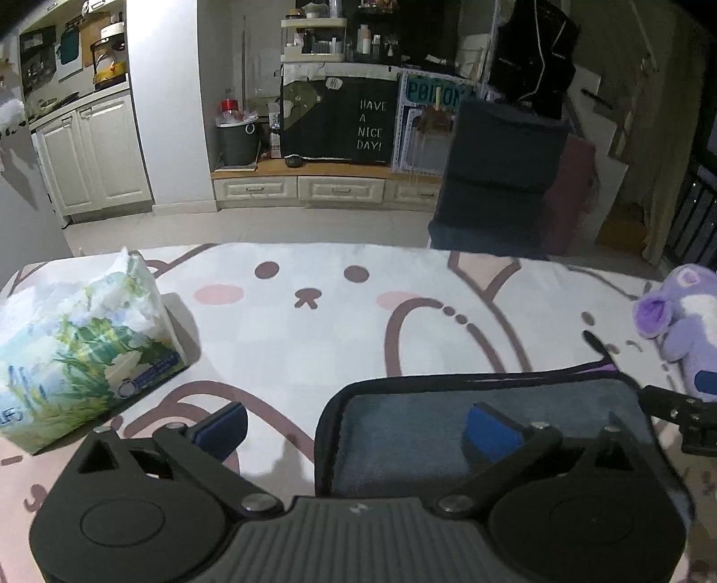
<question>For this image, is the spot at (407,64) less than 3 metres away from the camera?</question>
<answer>Yes.</answer>
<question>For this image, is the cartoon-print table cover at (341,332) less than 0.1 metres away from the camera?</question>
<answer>No.</answer>
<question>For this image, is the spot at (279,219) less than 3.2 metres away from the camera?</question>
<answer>Yes.</answer>
